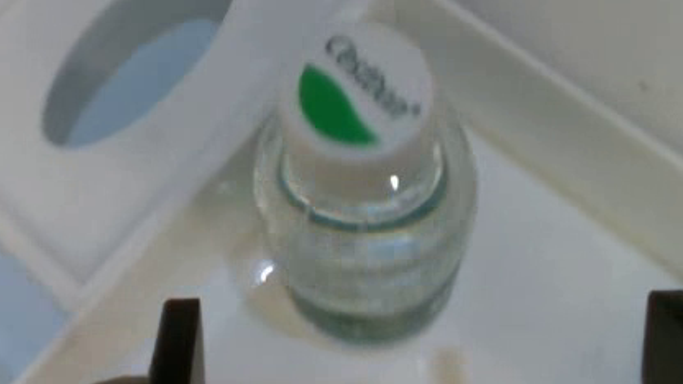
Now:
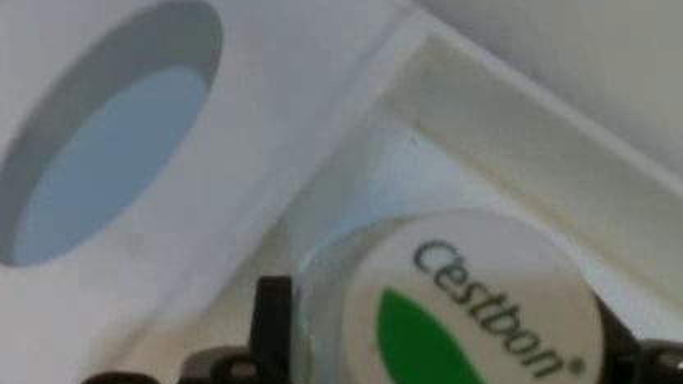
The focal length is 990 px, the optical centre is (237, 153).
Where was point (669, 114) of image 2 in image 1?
[605, 66]
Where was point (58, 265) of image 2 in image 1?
[99, 146]
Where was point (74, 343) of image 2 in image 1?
[109, 204]
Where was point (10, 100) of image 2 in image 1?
[68, 23]
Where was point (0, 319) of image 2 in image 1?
[53, 185]
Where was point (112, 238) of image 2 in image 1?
[142, 128]
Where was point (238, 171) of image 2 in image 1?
[242, 79]
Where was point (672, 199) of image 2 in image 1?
[579, 108]
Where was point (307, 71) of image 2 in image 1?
[300, 5]
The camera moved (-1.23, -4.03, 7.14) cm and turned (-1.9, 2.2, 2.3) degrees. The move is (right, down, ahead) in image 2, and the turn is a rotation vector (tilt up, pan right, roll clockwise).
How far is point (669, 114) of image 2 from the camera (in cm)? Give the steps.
Match in image 1: (605, 66)
Lens distortion: small
Corrected for the turn = (605, 66) rotated by (1.9, -2.2, -2.3) degrees = (559, 20)
Shift in x = 559 - 669 = -110 px
Pixels from centre = 559 - 237 = 322 px
Depth = (focal length * move right - pixels from centre * move ahead) / shift = (990 * (-1.23) - 322 * 7.14) / (-110) = (-1217.7 - 2299.08) / (-110) = -3516.78 / (-110) = 32.0 cm
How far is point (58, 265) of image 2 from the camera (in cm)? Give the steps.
Match in image 1: (99, 146)
Lens distortion: small
Corrected for the turn = (99, 146) rotated by (1.9, -2.2, -2.3) degrees = (59, 119)
Shift in y = 119 - 265 = -146 px
Pixels from centre = 119 - 153 = -34 px
Depth = (focal length * move down - pixels from centre * move ahead) / shift = (990 * (-4.03) - (-34) * 7.14) / (-146) = (-3989.7 - (-242.76)) / (-146) = -3746.94 / (-146) = 25.7 cm
